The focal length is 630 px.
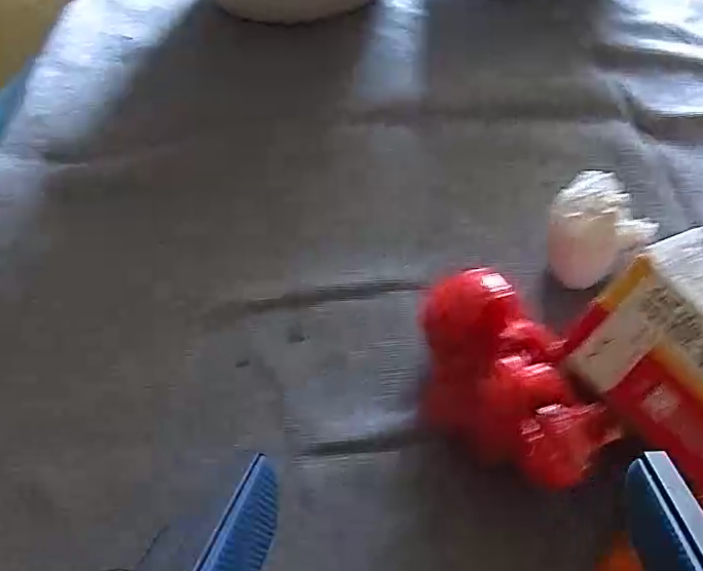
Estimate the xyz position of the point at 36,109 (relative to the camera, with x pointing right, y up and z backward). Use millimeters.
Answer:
(-207, 112, -362)

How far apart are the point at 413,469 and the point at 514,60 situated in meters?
0.266

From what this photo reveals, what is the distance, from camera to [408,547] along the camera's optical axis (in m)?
0.214

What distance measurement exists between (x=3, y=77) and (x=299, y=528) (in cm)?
47.6

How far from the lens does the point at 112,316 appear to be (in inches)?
10.88

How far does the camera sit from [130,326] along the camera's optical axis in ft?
0.895

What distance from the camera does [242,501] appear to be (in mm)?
105

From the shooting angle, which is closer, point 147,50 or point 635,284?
point 635,284

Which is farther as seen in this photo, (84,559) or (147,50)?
(147,50)

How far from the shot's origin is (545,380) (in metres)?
0.207

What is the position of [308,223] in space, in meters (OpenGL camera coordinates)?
(-0.021, 0.030, -0.301)

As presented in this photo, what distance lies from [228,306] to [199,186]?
0.078m

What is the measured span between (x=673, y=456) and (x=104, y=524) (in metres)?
0.212

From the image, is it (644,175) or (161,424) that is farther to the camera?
(644,175)

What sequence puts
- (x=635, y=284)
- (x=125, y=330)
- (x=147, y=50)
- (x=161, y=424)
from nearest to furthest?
(x=635, y=284)
(x=161, y=424)
(x=125, y=330)
(x=147, y=50)

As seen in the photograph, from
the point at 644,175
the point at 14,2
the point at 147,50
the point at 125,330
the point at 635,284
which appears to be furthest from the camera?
the point at 14,2

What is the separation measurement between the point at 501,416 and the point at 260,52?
28.5cm

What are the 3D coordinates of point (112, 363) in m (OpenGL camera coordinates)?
(-0.106, -0.033, -0.262)

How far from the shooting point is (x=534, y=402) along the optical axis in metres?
0.206

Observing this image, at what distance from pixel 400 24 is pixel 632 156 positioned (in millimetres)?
180

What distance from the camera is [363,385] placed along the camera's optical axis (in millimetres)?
252

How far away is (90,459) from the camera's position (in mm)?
238

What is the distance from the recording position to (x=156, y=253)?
11.62 inches
